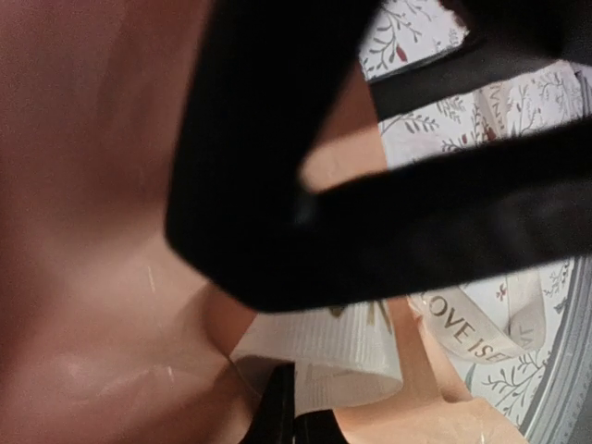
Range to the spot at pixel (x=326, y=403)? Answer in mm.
Roughly 71 millimetres.
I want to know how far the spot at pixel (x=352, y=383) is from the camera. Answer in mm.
Its depth is about 75 millimetres.
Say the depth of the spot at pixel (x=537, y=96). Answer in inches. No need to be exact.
Estimated at 9 inches.
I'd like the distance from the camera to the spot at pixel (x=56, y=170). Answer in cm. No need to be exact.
About 9 centimetres from the camera.
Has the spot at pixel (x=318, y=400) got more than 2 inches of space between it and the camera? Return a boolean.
true
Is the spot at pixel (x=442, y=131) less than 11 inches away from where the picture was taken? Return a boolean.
true
